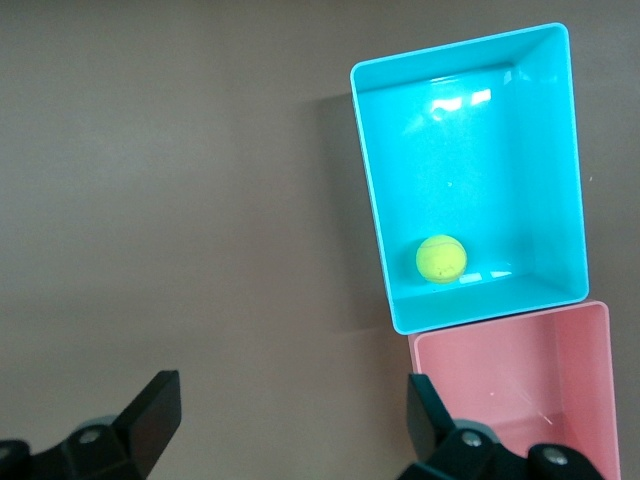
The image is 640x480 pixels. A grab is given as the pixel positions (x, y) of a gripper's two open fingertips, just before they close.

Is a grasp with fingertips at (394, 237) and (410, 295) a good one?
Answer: No

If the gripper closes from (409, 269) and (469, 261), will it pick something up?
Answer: Yes

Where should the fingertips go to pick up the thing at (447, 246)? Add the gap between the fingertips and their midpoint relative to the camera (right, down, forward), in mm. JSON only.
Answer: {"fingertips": [[422, 285], [456, 231]], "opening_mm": 86, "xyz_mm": [157, 22, 523]}

